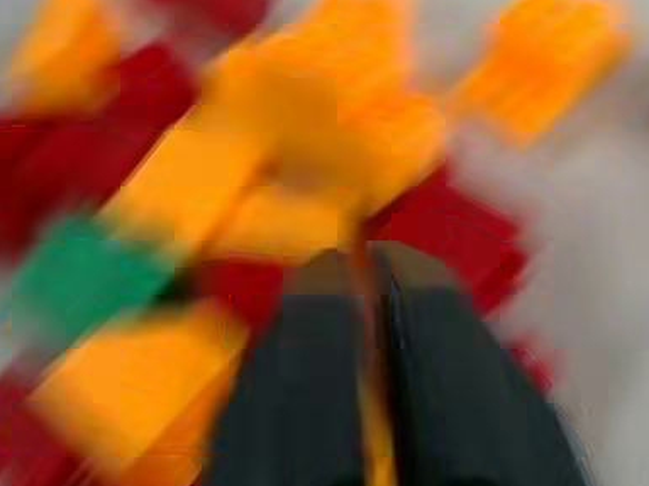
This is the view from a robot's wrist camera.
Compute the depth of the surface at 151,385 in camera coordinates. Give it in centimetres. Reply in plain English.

The surface at 151,385 sits 13.6 centimeters from the camera.

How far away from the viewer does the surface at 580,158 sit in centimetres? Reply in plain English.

The distance between the camera and the surface at 580,158 comes out to 18.7 centimeters.

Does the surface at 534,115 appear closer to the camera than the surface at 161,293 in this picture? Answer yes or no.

No

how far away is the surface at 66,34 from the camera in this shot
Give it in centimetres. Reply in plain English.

The surface at 66,34 is at a depth of 20.4 centimeters.

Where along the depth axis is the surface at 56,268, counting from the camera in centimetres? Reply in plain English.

The surface at 56,268 lies at roughly 16.2 centimeters from the camera.

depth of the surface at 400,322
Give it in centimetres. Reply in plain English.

Measured from the camera, the surface at 400,322 is 7.3 centimeters away.

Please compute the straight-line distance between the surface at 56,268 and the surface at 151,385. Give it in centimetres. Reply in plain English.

Measured point to point, the surface at 56,268 and the surface at 151,385 are 4.5 centimeters apart.

